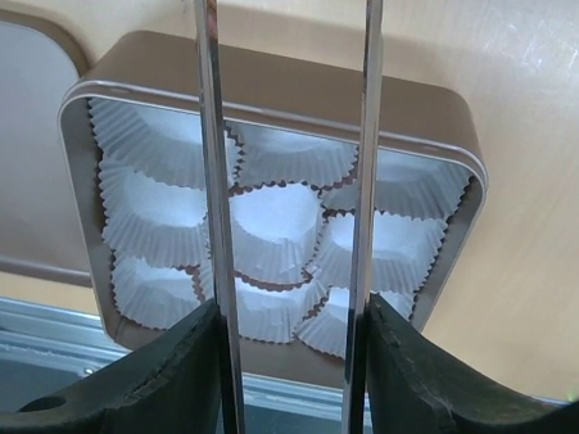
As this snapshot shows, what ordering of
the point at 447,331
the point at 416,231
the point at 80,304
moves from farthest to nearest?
the point at 80,304, the point at 447,331, the point at 416,231

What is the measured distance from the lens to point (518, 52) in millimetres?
223

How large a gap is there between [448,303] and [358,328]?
8.88 inches

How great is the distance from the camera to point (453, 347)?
0.365m

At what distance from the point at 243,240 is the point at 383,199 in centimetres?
9.4

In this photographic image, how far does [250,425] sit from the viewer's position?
0.481 meters

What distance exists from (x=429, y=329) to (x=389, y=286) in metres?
0.082

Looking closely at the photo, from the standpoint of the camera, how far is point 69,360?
0.451m

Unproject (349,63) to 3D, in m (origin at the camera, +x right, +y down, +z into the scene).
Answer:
(0.028, -0.072, 0.240)

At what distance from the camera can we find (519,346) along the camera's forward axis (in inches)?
13.97

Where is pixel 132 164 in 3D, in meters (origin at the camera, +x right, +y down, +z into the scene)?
(-0.079, -0.026, 0.262)

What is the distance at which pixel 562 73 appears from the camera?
0.226 m

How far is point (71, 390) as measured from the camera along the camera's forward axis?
3.24 inches

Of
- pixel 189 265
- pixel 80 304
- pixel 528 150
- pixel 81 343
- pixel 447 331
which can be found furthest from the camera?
pixel 81 343

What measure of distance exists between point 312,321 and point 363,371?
0.196 meters

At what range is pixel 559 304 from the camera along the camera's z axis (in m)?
0.322

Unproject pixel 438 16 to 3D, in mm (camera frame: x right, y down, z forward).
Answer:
(64, -87, 219)

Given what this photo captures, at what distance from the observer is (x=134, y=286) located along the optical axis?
0.329 metres

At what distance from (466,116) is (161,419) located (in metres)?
0.194

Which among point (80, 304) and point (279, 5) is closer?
point (279, 5)

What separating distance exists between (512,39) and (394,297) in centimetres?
15.2

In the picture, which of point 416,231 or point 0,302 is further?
point 0,302
